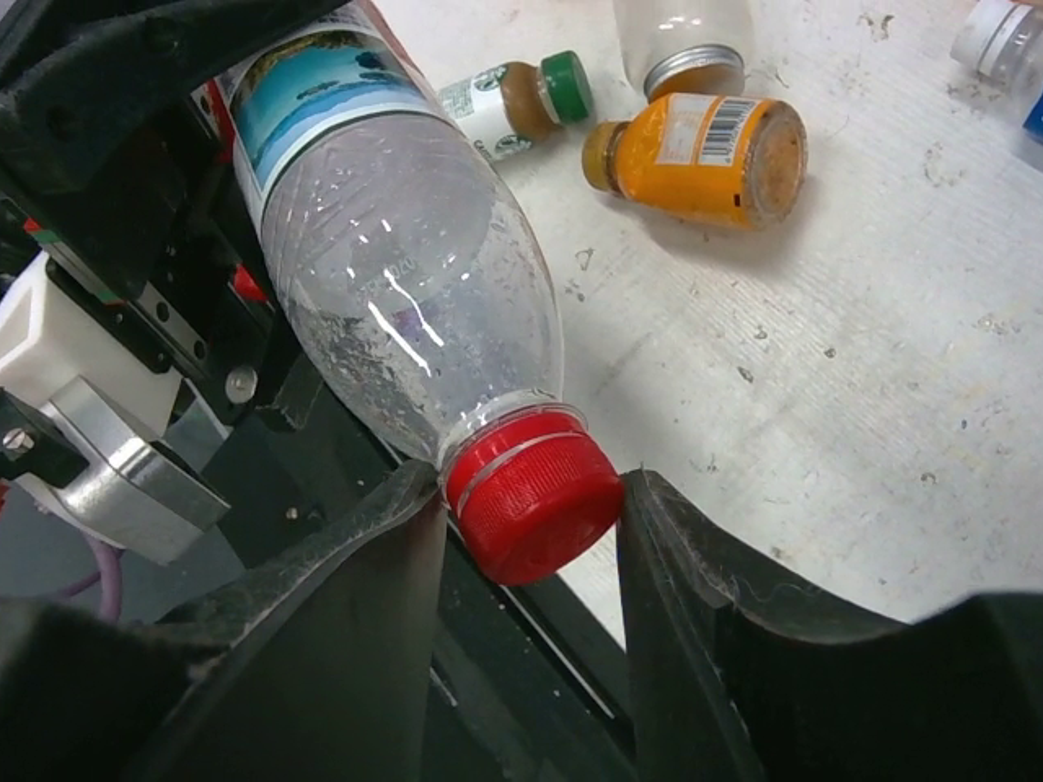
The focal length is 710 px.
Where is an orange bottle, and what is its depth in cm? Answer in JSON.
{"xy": [704, 158], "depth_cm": 34.0}
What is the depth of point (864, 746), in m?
0.04
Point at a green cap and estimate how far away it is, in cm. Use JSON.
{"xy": [561, 65], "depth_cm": 41.2}
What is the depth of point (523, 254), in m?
0.16
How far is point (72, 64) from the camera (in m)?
0.15
